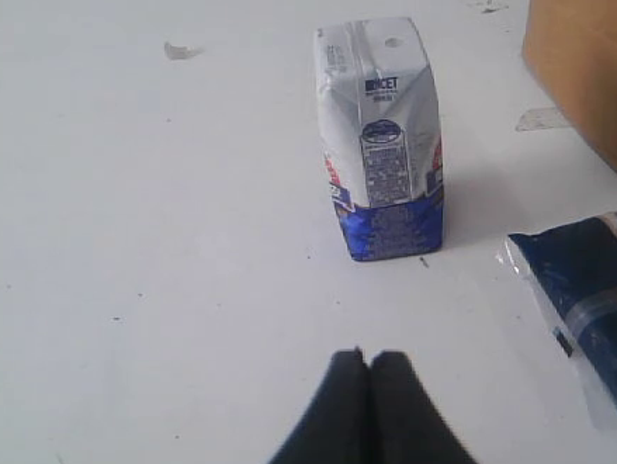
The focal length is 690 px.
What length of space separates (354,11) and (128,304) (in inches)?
11.74

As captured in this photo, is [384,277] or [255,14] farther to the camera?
[255,14]

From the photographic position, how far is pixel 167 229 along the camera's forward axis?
0.37 meters

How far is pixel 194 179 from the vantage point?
39.5 centimetres

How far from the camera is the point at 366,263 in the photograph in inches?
12.89

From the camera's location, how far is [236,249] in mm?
348

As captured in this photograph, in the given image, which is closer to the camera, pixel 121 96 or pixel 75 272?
pixel 75 272

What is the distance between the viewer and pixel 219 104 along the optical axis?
45.0cm

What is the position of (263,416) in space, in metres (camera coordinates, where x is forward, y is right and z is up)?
(0.277, -0.017, -0.073)

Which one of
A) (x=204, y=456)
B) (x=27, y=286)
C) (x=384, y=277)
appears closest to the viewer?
(x=204, y=456)

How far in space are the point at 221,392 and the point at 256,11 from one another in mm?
346

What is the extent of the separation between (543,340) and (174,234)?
19.0 centimetres

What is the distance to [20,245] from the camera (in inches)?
14.79

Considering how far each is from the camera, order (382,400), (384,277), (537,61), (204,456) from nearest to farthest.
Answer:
(382,400), (204,456), (384,277), (537,61)

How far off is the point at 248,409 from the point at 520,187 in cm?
17.7

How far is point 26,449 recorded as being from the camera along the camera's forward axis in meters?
0.28

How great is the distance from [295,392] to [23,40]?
41.1 cm

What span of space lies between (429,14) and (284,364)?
1.030ft

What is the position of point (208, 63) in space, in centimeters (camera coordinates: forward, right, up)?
(49.0, -7.0, 11.8)

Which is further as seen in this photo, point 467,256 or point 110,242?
point 110,242

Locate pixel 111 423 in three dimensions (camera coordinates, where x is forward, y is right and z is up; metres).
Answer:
(0.287, -0.078, -0.076)

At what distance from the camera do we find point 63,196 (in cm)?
40.2

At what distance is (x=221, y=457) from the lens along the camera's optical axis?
26.8 cm
